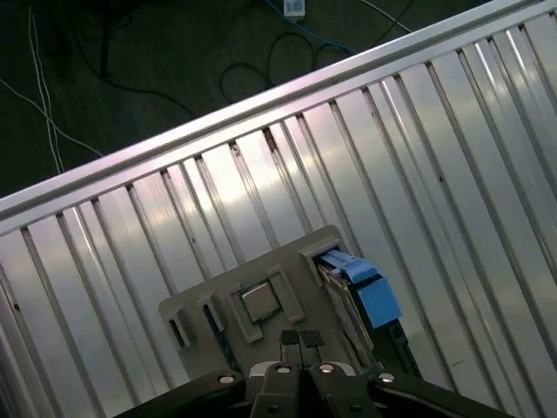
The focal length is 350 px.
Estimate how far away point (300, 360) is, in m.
0.13
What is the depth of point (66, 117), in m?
1.21
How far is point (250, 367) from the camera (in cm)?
35.9
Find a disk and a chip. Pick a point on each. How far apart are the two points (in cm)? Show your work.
Disk: pixel (370, 293), depth ≈ 21.6 cm
Chip: pixel (261, 302), depth ≈ 35.5 cm
Offset in the image plane ≈ 8.5 cm
Depth offset = 35.5 - 21.6 = 13.9 cm
Distance = √(offset in the image plane² + depth offset²) = √(8.5² + 13.9²) = 16.3 cm
